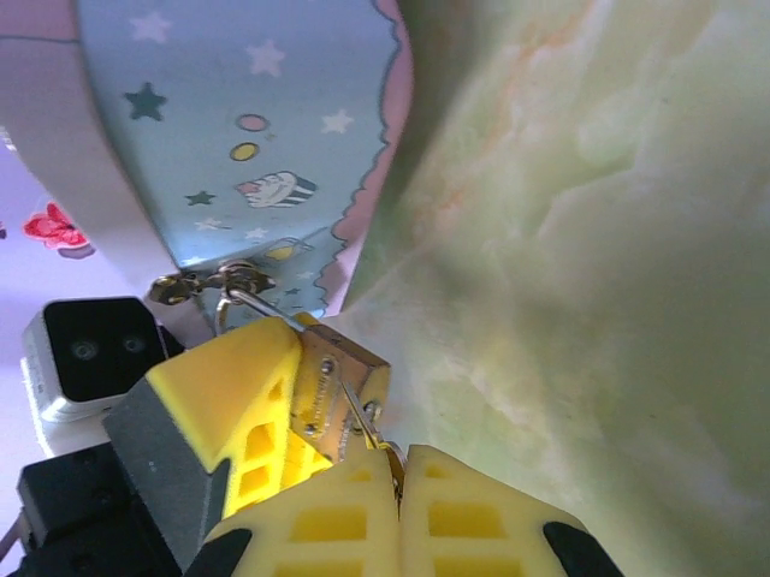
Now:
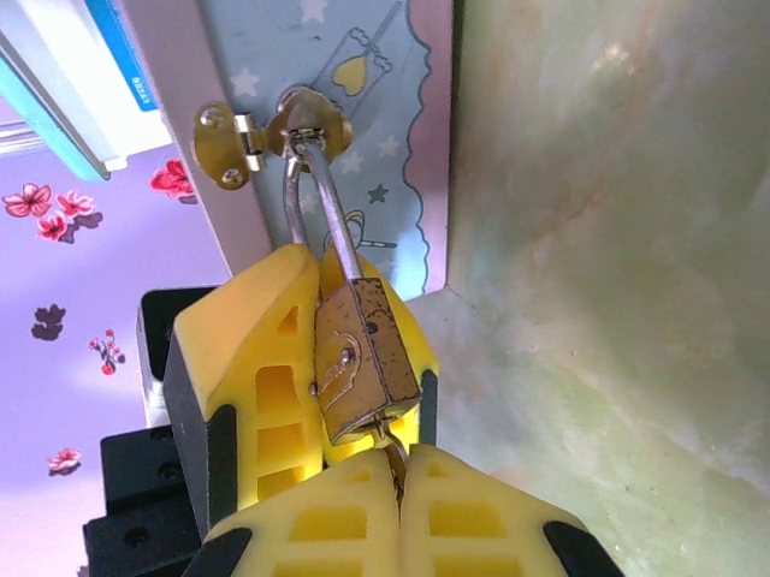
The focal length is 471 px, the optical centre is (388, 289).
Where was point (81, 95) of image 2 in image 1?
out of view
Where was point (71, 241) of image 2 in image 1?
out of view
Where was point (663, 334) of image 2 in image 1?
[480, 308]
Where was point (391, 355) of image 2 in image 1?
moved
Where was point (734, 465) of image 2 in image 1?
[500, 402]
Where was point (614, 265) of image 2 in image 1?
[461, 250]
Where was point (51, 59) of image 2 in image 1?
out of view
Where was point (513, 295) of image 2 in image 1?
[394, 254]
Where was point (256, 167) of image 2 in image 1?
moved
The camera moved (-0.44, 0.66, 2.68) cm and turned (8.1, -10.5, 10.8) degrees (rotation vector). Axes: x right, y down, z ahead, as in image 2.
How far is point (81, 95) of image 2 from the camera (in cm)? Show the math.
In image 1: out of view, so can't triangulate
Estimated depth ~ 30.2 cm
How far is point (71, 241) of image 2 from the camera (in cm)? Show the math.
In image 1: out of view, so can't triangulate
Estimated depth ~ 74.1 cm
